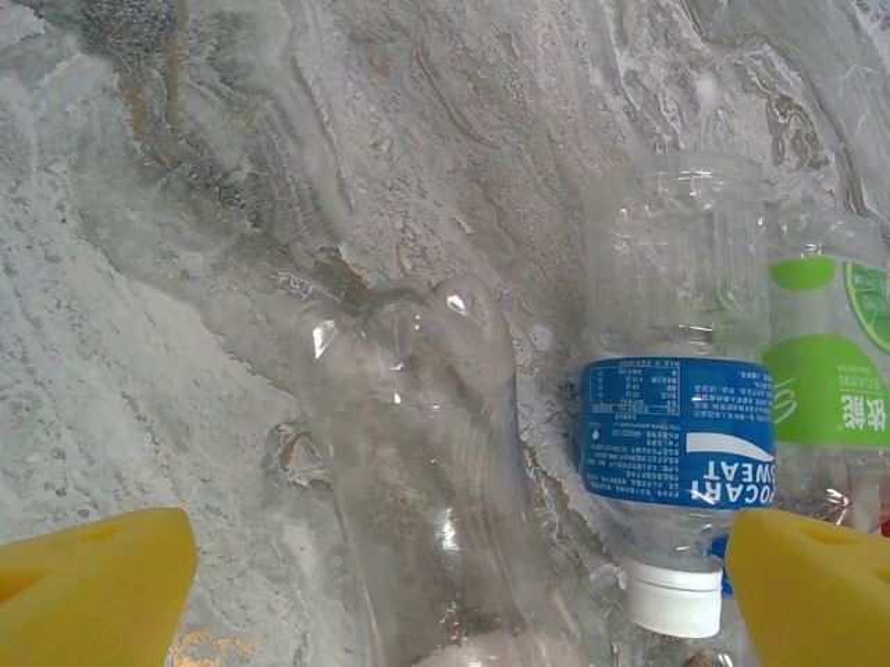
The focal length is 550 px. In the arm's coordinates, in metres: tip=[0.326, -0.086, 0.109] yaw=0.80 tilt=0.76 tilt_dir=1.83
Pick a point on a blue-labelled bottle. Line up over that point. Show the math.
Blue-labelled bottle: pixel (682, 446)
Going straight down, the gripper lands at: (331, 491)
Offset right in the picture ~ 0.094 m
Offset up in the picture ~ 0.014 m
Picture right, in the arm's axes = (cos(yaw), sin(yaw)) = (cos(0.80), sin(0.80)) = (0.697, 0.717)
Picture up, in the arm's axes = (-sin(yaw), cos(yaw)) = (-0.717, 0.697)
Move = offset right * picture right + offset up * picture up = 0.094 * (0.697, 0.717) + 0.014 * (-0.717, 0.697) = (0.055, 0.077) m
New position = tip + move = (0.326, -0.086) + (0.055, 0.077) = (0.381, -0.009) m
Length of the move = sqrt(0.055**2 + 0.077**2) = 0.095 m
Lined up before moving (within 0.02 m)? 0.095 >= 0.02, so no
